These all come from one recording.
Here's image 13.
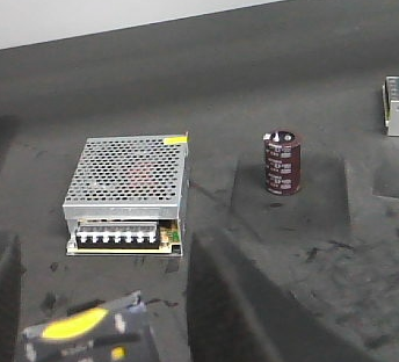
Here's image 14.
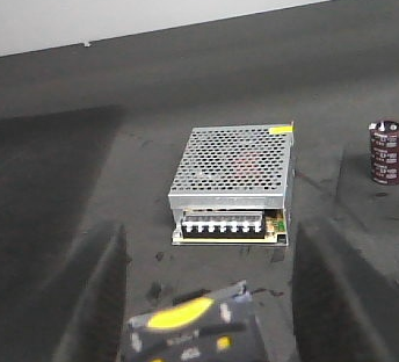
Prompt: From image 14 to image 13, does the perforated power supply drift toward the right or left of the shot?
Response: left

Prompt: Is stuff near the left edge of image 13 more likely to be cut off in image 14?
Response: no

